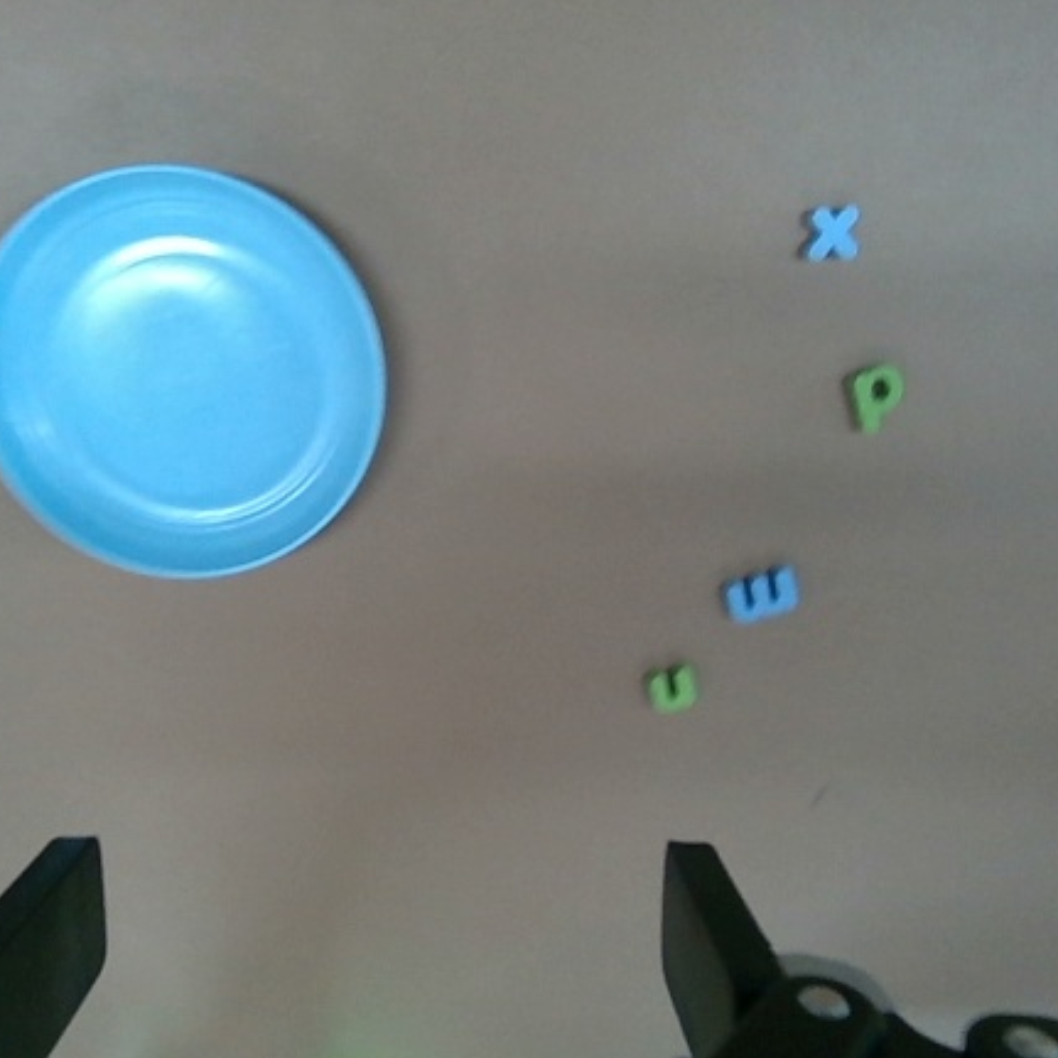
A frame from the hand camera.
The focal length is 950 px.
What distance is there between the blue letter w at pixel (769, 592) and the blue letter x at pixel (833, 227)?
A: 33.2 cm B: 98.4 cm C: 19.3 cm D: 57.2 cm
C

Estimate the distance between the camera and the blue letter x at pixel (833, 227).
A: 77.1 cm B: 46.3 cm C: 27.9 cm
B

